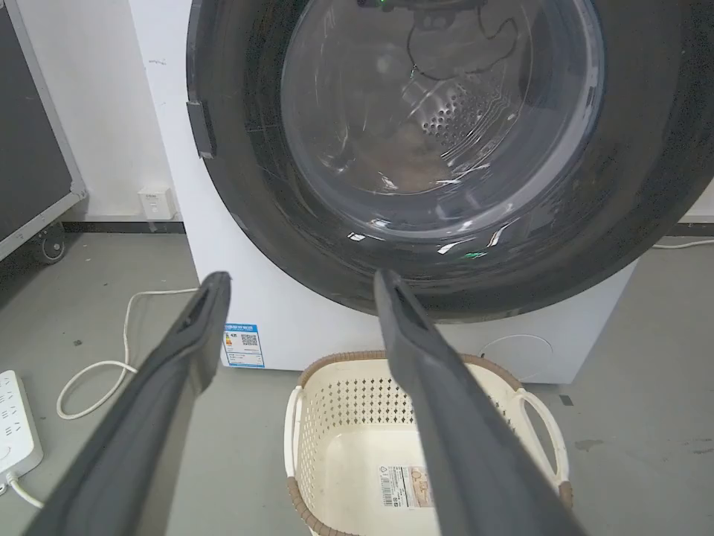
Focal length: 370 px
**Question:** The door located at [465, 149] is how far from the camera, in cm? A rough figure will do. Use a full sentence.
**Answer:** The distance from the camera to the door located at [465, 149] is 47 centimetres.

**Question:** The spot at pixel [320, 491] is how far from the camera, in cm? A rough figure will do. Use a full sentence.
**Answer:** The distance from the camera to the spot at pixel [320, 491] is 52 centimetres.

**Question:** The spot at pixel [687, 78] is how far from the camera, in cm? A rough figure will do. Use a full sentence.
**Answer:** The distance from the camera to the spot at pixel [687, 78] is 34 centimetres.

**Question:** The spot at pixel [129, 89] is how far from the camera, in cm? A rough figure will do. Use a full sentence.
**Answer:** The distance from the camera to the spot at pixel [129, 89] is 89 centimetres.

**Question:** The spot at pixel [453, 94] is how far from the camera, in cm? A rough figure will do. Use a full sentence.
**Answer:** The distance from the camera to the spot at pixel [453, 94] is 43 centimetres.

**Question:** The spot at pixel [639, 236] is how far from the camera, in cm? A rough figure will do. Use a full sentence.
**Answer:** The distance from the camera to the spot at pixel [639, 236] is 42 centimetres.

